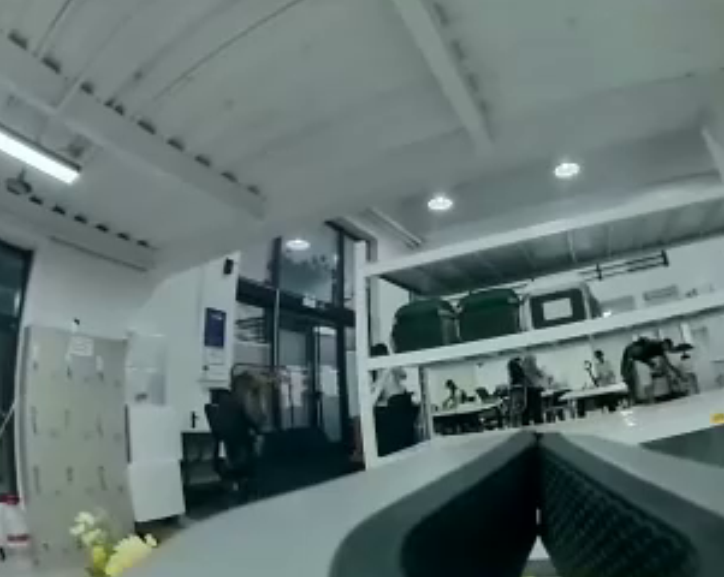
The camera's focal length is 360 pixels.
Q: i need the depth for the spot at [256, 138]
A. 4.2 feet
B. 2.3 feet
C. 8.0 feet
A: C. 8.0 feet
Q: camera to the spot at [220, 445] distance pls
A. 2.6 feet
B. 7.3 feet
C. 12.1 feet
D. 4.4 feet
A: C. 12.1 feet
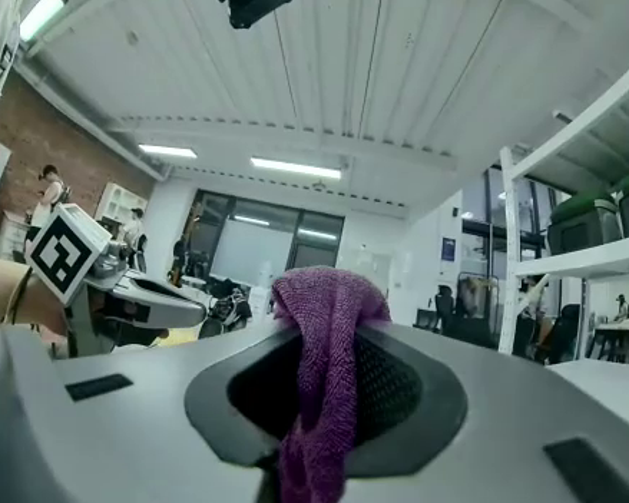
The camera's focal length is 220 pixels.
Q: i need the depth for the spot at [482, 212]
A. 28.7 feet
B. 61.2 feet
C. 13.4 feet
A: C. 13.4 feet
Q: camera to the spot at [156, 261] distance pls
A. 23.0 feet
B. 13.6 feet
C. 39.0 feet
D. 65.8 feet
A: B. 13.6 feet
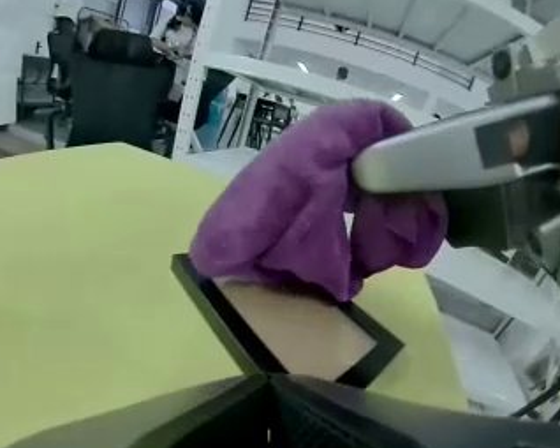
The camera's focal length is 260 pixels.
Q: i need the depth for the spot at [48, 291]
A. 0.4 feet
B. 0.1 feet
C. 0.3 feet
A: A. 0.4 feet
Q: camera to the spot at [154, 279] distance pls
A. 0.4 feet
B. 0.6 feet
C. 0.2 feet
A: B. 0.6 feet
